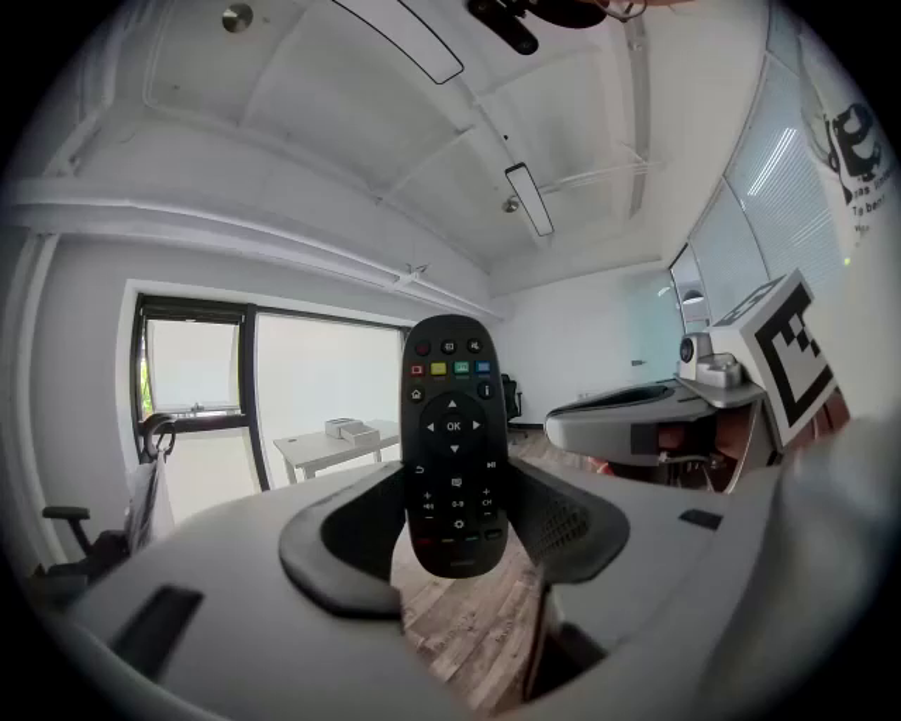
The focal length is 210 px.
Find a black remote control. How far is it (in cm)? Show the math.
Position in the image: (452, 392)
Edge pixels: (401, 448), (505, 444)
Apparent span = sqrt((505 - 401)^2 + (448 - 444)^2) = 104 px
Physical span: about 4.7 cm
Depth = focal length * physical span / apparent span = 210 * 4.7 / 104 = 9.5 cm
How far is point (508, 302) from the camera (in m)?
3.765
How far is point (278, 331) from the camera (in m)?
1.498
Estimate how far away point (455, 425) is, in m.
0.091
